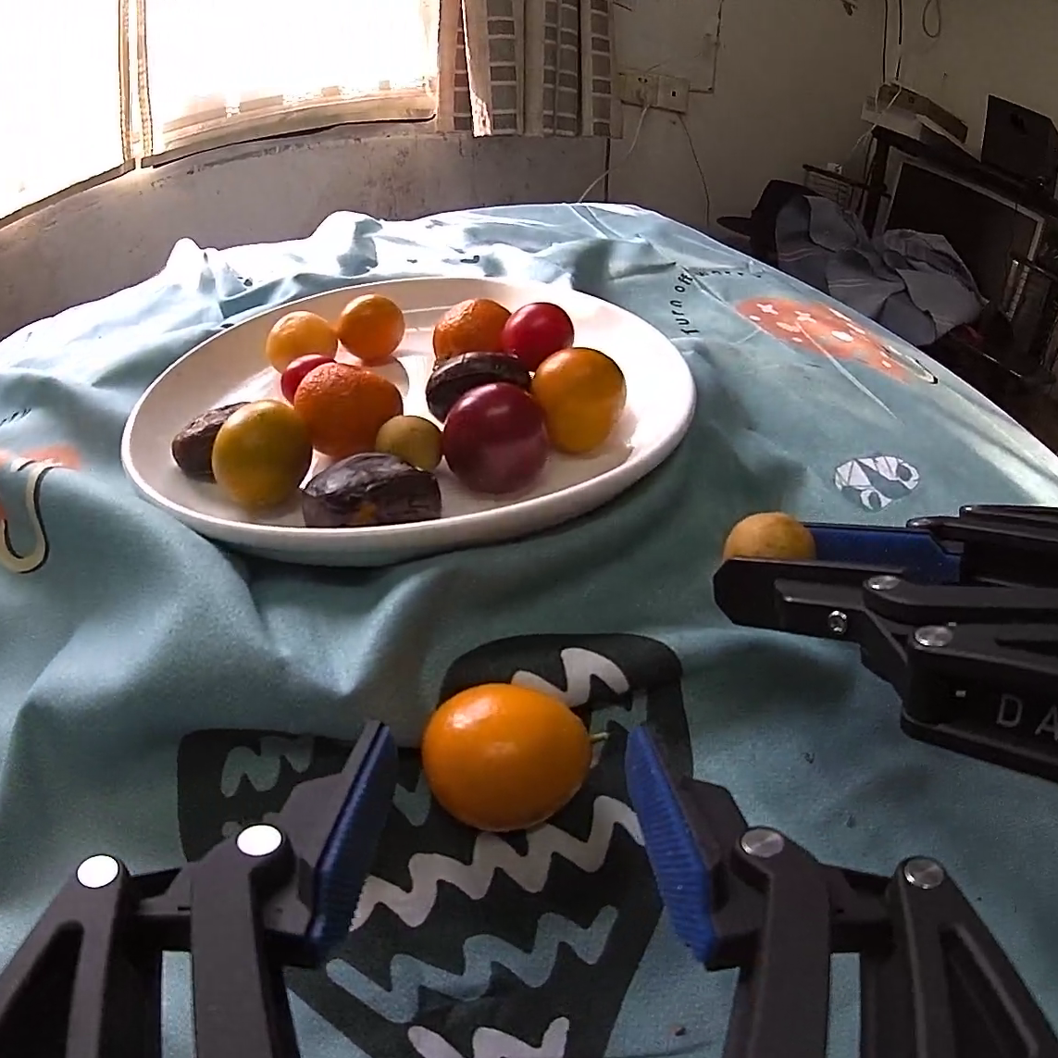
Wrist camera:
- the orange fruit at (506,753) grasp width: 3.8 centimetres
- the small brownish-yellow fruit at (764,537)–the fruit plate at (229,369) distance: 27.1 centimetres
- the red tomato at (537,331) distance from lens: 21.1 centimetres
